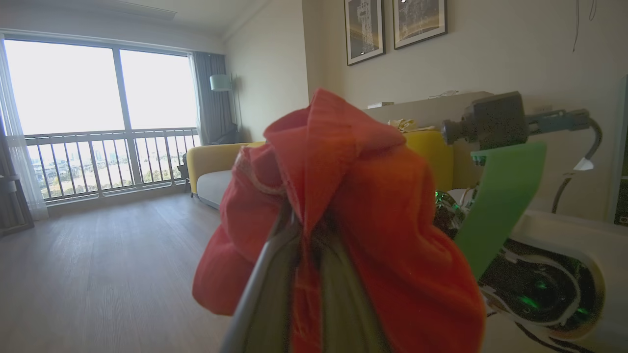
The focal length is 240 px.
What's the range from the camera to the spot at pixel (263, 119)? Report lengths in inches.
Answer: 122 in
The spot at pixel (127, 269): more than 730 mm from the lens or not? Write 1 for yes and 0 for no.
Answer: 1
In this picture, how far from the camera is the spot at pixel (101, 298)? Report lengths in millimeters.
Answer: 1095 mm
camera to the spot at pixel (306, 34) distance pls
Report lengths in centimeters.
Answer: 238 cm
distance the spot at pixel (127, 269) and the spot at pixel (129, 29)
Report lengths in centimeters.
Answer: 299 cm
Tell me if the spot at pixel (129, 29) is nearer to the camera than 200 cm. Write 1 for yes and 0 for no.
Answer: 0
